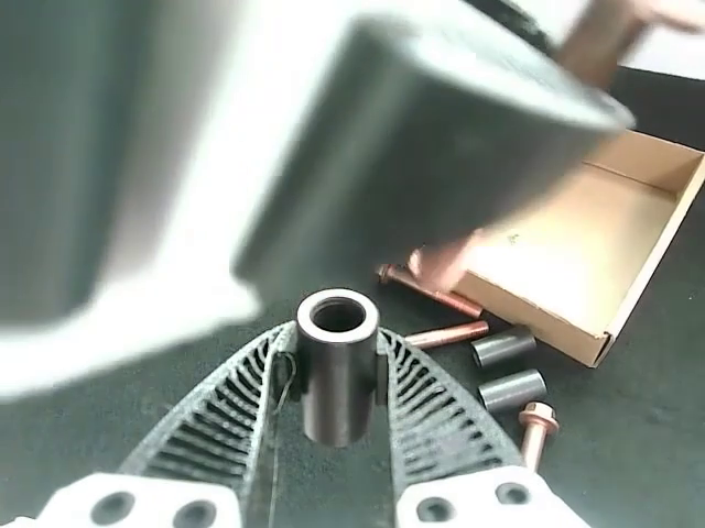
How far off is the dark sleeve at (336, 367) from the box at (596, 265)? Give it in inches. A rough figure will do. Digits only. 11
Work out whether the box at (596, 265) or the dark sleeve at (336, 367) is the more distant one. box
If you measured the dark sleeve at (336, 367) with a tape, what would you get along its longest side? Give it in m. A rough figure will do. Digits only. 0.04
